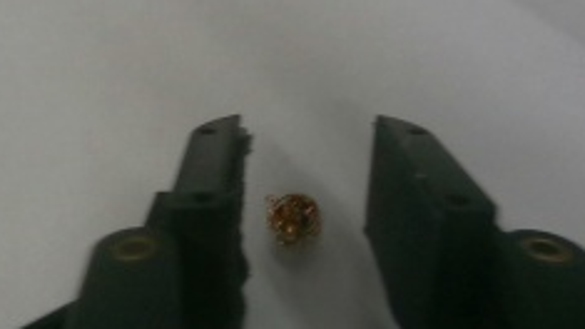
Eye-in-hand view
width (the small round gold-coloured bead) (centimetres): 1.2
